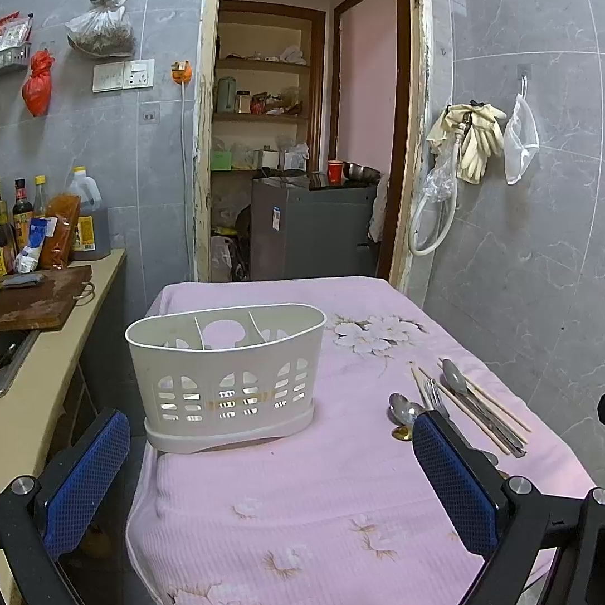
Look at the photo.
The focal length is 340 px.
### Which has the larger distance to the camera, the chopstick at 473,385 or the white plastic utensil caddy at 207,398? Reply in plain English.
Looks like the chopstick.

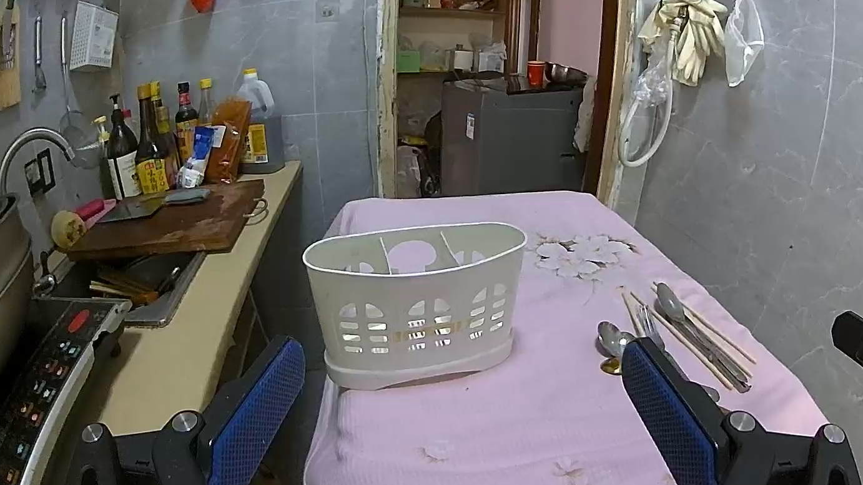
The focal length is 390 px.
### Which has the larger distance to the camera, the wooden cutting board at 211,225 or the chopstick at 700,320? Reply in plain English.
Looks like the wooden cutting board.

